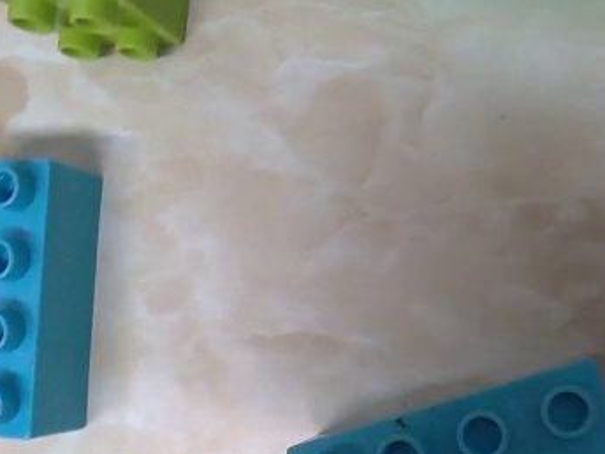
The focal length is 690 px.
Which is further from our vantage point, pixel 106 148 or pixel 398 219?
pixel 106 148

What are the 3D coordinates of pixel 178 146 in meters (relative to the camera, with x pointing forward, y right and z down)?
(0.179, -0.030, -0.019)

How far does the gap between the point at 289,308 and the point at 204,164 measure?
42 mm

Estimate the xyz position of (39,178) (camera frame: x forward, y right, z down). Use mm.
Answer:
(168, -59, -10)

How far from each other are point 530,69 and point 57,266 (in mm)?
117

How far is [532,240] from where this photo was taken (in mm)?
145

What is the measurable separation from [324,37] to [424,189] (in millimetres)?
45

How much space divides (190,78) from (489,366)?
0.101 m

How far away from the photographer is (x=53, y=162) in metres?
0.169

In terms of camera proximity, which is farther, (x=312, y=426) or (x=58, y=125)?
(x=58, y=125)

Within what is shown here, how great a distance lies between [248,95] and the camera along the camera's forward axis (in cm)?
17.4

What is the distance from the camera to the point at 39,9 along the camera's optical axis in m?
0.165

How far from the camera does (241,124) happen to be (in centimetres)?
17.3

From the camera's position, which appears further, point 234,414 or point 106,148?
point 106,148

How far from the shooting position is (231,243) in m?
0.170

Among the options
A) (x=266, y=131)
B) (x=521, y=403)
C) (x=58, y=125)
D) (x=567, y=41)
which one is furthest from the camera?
(x=58, y=125)

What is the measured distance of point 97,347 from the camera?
0.178m

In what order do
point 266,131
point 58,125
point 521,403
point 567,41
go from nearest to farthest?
1. point 521,403
2. point 567,41
3. point 266,131
4. point 58,125

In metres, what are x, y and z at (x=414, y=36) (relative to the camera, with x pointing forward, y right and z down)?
(0.161, 0.026, -0.044)

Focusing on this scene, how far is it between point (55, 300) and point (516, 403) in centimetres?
10.7

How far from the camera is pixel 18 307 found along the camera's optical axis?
0.542 feet

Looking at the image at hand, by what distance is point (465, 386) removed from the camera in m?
0.145

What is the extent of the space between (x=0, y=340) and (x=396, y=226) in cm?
9.4
